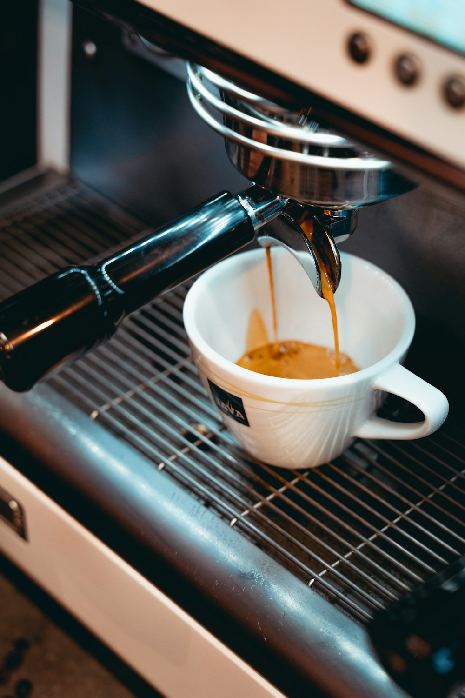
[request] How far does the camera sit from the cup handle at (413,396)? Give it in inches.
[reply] 16.7 in
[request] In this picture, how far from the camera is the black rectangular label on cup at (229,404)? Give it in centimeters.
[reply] 44.7 cm
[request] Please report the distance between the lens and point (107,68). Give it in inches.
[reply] 23.2 in
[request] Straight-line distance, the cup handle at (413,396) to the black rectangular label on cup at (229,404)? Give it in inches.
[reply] 2.8 in
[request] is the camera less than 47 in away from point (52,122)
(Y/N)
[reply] Y
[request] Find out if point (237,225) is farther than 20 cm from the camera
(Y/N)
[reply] Y
